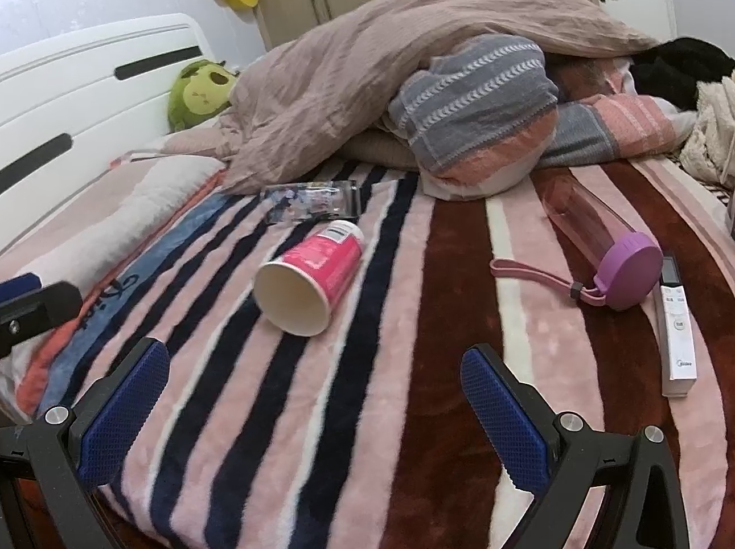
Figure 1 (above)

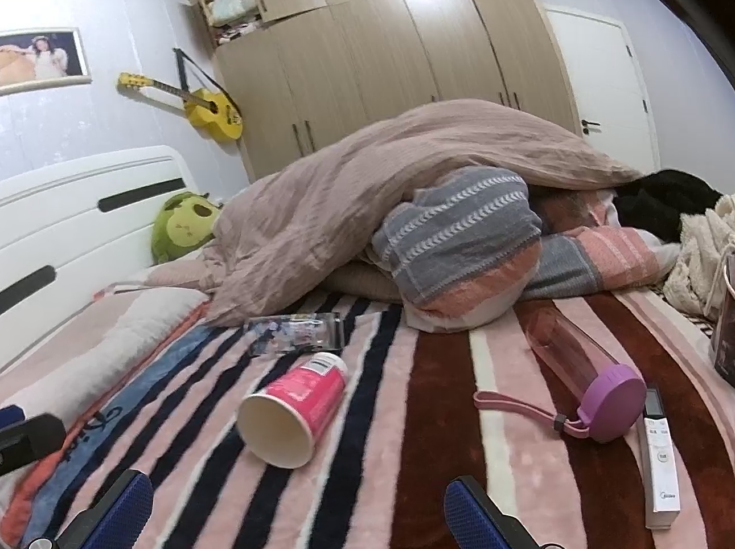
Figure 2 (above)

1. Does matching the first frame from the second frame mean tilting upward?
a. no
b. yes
a
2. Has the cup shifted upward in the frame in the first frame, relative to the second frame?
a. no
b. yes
b
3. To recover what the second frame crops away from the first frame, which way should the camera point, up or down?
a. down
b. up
a
